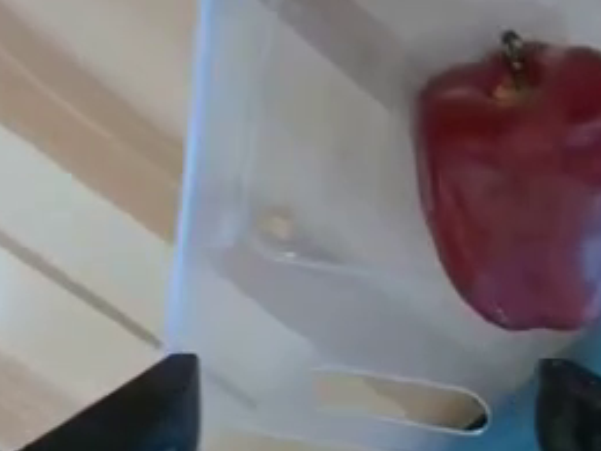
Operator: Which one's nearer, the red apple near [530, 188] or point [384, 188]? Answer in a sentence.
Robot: The red apple near [530, 188] is closer.
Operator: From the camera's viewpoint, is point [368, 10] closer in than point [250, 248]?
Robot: yes
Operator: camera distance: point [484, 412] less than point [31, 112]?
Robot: no
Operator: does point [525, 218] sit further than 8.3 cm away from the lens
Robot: yes
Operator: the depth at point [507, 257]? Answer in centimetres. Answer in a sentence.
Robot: It's roughly 21 cm from the lens.
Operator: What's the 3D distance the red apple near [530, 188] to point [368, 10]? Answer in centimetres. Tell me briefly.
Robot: Close to 8 cm.
